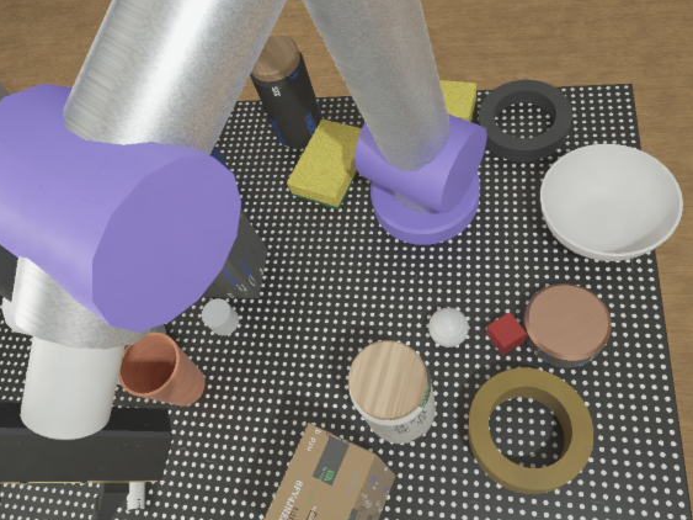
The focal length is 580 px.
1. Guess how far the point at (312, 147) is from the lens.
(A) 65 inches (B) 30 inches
B
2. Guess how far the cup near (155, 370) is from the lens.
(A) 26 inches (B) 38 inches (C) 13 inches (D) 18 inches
A
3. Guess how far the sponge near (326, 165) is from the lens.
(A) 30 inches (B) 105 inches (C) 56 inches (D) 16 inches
A
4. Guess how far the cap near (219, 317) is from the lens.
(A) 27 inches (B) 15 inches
A
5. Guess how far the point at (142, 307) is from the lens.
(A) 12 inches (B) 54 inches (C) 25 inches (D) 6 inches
A
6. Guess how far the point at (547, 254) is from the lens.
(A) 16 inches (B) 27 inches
B
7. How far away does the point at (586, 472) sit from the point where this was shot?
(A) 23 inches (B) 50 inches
A
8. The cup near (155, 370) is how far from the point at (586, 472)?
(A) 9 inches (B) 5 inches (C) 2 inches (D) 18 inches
D
